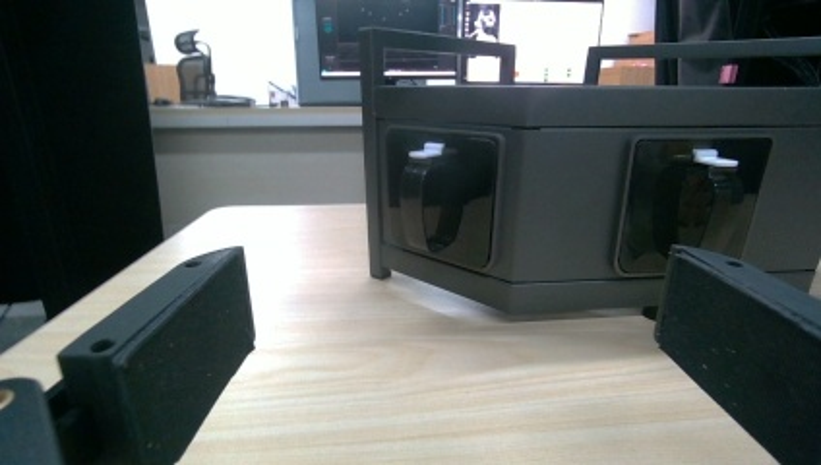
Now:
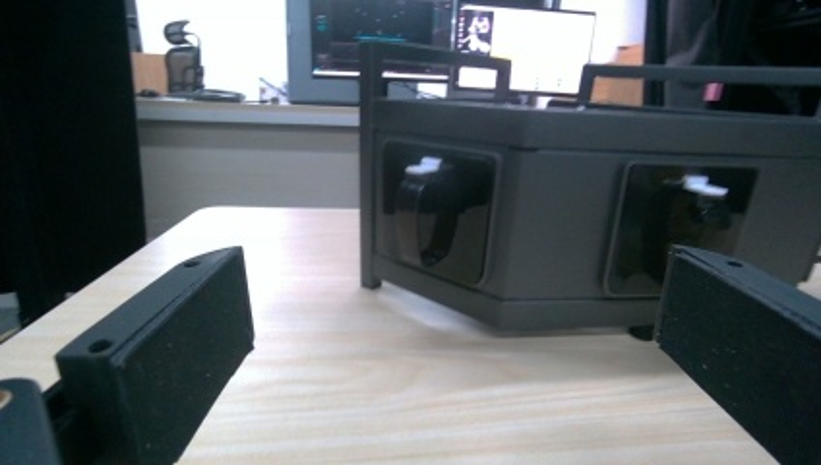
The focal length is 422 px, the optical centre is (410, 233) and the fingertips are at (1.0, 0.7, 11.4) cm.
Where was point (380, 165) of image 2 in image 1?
[384, 153]
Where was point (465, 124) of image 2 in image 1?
[466, 106]
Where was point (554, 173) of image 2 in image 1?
[559, 151]
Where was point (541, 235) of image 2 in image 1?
[548, 216]
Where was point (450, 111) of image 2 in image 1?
[451, 93]
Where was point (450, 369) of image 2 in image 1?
[459, 353]
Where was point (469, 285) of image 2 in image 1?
[477, 270]
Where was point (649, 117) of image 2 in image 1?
[655, 89]
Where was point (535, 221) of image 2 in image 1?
[541, 202]
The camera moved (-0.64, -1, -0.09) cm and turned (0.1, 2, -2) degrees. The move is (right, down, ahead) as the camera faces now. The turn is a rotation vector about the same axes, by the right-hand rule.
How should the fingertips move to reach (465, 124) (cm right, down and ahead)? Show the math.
In image 1: (466, 106)
Lens distortion: small
With the camera's turn undone = (466, 106) rotated by (-0.1, -2, 2) degrees = (455, 109)
Disparity in y = 109 - 124 = -15 px
Pixels from centre = 109 - 233 = -124 px
Depth = (focal length * move down - pixels from centre * move ahead) / disparity = (422 * (-1) - (-124) * (-0.09)) / (-15) = (-422 - 11.16) / (-15) = -433.16 / (-15) = 28.9 cm
Right of the camera = (x - centre x) * depth / focal length = (465 - 410) * 28.9 / 422 = 3.8 cm
Down from the camera = (y - centre y) * depth / focal length = (124 - 233) * 28.9 / 422 = -7.5 cm
From the fingertips = (right, down, depth) - fingertips = (3.8, -7.5, 28.9) - (1.0, 0.7, 11.4) = (2.8, -8.2, 17.5) cm
Between the fingers? no
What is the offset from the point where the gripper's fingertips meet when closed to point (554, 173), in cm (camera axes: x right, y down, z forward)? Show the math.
In image 1: (559, 151)
Lens distortion: small
With the camera's turn undone = (559, 151) rotated by (-0.1, -2, 2) degrees = (545, 158)
Disparity in y = 158 - 173 = -15 px
Pixels from centre = 158 - 233 = -75 px
Depth = (focal length * move down - pixels from centre * move ahead) / disparity = (422 * (-1) - (-75) * (-0.09)) / (-15) = (-422 - 6.75) / (-15) = -428.75 / (-15) = 28.6 cm
Right of the camera = (x - centre x) * depth / focal length = (554 - 410) * 28.6 / 422 = 9.8 cm
Down from the camera = (y - centre y) * depth / focal length = (173 - 233) * 28.6 / 422 = -4.1 cm
From the fingertips = (right, down, depth) - fingertips = (9.8, -4.1, 28.6) - (1.0, 0.7, 11.4) = (8.8, -4.8, 17.2) cm
Between the fingers? no
